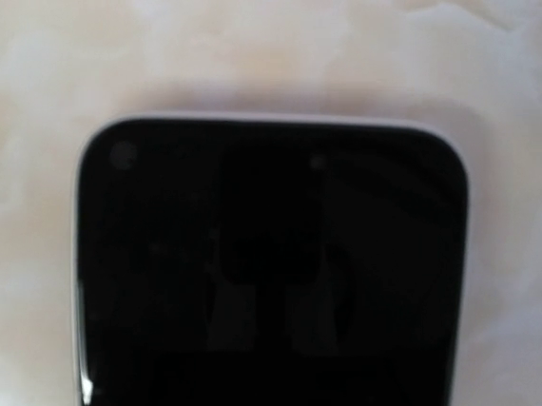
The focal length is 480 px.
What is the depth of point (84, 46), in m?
0.092
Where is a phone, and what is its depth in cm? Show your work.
Location: (270, 261)
Edge pixels: (76, 284), (461, 284)
Size in pixels = 461 − 76 = 385 px
Actual size ≈ 7.1 cm
Distance from the camera = focal length × actual size / size in pixels = 480 × 7.1 / 385 = 8.9 cm
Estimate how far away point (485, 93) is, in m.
0.100
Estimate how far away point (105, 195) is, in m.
0.082
